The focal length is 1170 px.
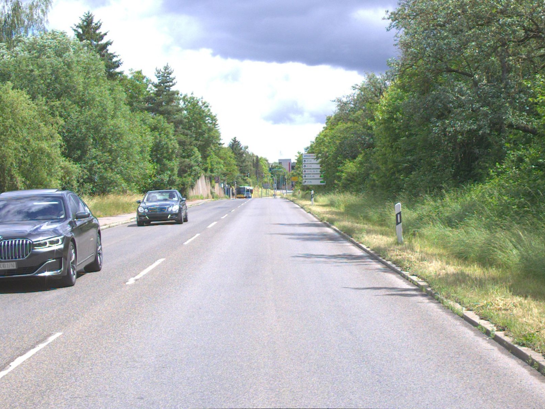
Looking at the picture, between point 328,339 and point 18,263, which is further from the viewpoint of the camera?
point 18,263

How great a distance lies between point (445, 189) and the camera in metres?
47.3

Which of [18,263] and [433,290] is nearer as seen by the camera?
[433,290]

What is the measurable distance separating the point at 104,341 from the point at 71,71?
6032 centimetres

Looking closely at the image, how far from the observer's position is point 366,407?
26.8 ft

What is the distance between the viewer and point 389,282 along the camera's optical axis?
18414 mm

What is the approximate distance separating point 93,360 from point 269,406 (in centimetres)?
253

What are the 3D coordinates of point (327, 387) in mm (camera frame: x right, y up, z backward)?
(425, -1395, -8962)

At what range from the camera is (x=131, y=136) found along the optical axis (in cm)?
7362

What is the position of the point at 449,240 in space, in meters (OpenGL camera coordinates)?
(4.22, -0.85, -27.85)

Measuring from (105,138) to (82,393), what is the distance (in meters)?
65.7

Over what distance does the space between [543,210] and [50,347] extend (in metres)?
17.3

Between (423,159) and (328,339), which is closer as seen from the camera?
(328,339)

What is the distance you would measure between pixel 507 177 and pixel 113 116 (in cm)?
3534

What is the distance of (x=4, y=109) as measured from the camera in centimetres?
5397

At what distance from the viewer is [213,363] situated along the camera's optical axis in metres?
10.0

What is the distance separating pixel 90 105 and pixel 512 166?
3592 cm

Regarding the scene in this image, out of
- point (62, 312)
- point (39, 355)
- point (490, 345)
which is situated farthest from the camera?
point (62, 312)

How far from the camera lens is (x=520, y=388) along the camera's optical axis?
29.2 ft

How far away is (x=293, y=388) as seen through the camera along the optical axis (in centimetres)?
879

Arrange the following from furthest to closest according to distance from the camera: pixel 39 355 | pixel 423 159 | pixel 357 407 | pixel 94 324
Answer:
1. pixel 423 159
2. pixel 94 324
3. pixel 39 355
4. pixel 357 407

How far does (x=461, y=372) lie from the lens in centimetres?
975

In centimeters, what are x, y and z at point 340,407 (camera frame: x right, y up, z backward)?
(47, -140, -808)
